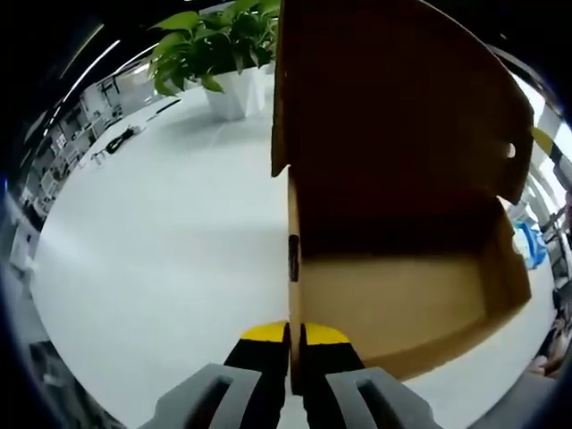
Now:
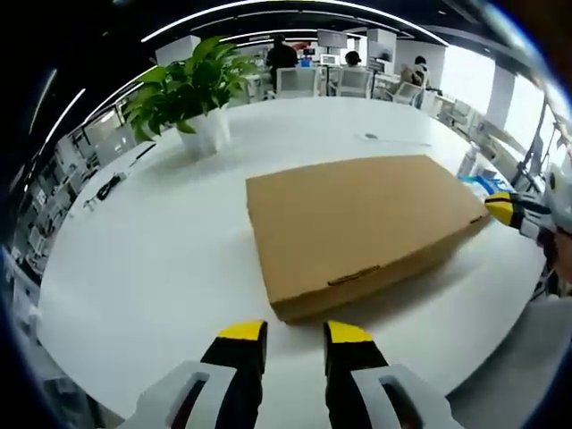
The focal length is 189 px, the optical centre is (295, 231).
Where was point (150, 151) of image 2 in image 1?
[172, 107]
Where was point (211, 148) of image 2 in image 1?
[239, 112]
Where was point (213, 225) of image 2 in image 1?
[224, 211]
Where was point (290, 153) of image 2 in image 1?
hidden
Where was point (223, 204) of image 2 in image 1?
[243, 185]
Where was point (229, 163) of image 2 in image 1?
[258, 133]
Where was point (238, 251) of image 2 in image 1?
[250, 256]
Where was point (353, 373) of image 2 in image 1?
on the gripper
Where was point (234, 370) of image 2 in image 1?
on the gripper
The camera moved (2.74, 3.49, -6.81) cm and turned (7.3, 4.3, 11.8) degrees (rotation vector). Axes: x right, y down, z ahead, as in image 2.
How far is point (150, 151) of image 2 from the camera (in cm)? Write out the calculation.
Same point in image 1: (172, 107)
Lens distortion: too large to triangulate
Depth by eye ≈ 58.7 cm
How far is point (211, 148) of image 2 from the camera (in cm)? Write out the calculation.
Same point in image 1: (239, 112)
Lens distortion: too large to triangulate
Depth by eye ≈ 44.9 cm
